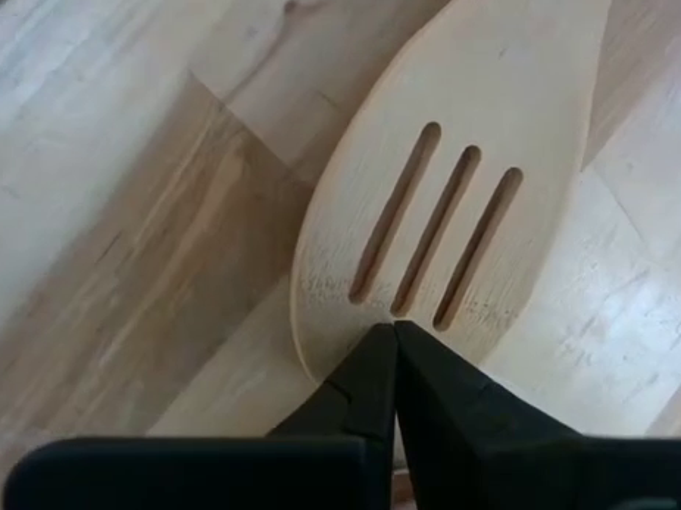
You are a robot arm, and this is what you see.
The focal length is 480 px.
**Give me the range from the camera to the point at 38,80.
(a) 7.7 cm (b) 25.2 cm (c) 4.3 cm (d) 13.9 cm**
a

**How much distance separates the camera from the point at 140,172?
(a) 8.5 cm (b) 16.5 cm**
a

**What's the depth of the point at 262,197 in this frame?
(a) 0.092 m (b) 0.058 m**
a

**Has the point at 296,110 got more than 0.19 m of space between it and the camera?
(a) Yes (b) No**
b

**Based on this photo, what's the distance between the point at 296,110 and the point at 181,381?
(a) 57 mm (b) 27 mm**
a

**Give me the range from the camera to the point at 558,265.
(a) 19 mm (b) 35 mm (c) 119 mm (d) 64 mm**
c

